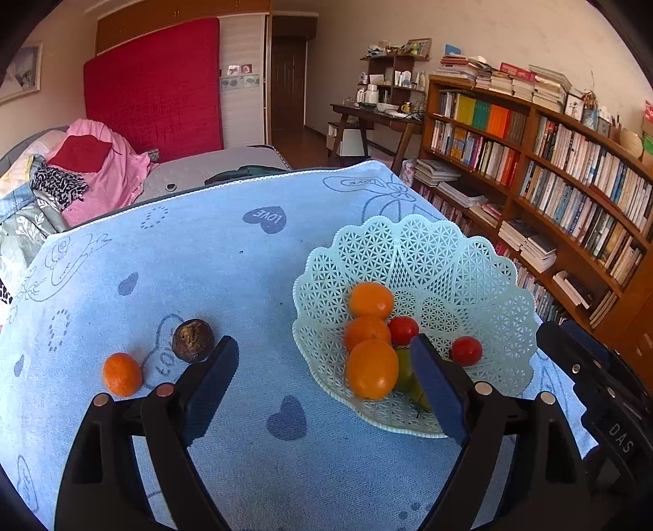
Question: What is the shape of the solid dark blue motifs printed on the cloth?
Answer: The solid dark blue motifs are heart-shaped.

Question: How far back from the green fruit located at (x=404, y=368) is the blue towel located at (x=245, y=266) along the optical axis? A rough figure will do.
Answer: 11 cm

Question: What's the distance between the mint lattice basket located at (x=449, y=266) and the green fruit located at (x=404, y=368)? A rough figure will do.
Answer: 14 cm

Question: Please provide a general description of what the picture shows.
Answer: The picture shows a room with a bed and full bookshelves behind a blue patterned cloth, on which a pale openwork basket of produce rests near two loose round items and dark gripper jaws.

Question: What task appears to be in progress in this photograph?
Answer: Gathering fruit into a basket

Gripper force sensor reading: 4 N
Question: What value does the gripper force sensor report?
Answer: 4 N

Question: What's farther from the viewpoint: the dark wrinkled fruit located at (x=193, y=340) or the mint lattice basket located at (x=449, y=266)?
Answer: the mint lattice basket

